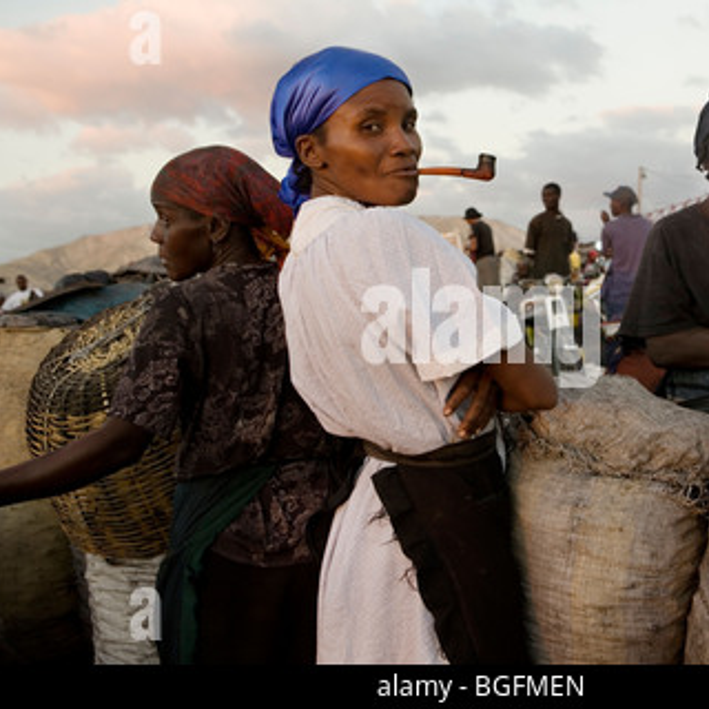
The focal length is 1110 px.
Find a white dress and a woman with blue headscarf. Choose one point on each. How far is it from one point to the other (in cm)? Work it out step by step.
White dress: at (382, 393), depth ≈ 195.7 cm
Woman with blue headscarf: at (395, 379), depth ≈ 195.0 cm
Offset in the image plane ≈ 3.4 cm
Depth offset = 195.7 − 195.0 = 0.7 cm
Straight-line distance = √(offset in the image plane² + depth offset²) = √(3.4² + 0.7²) = 3.5 cm
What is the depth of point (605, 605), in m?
2.088
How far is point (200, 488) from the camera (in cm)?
224.4
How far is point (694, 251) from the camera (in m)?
2.650
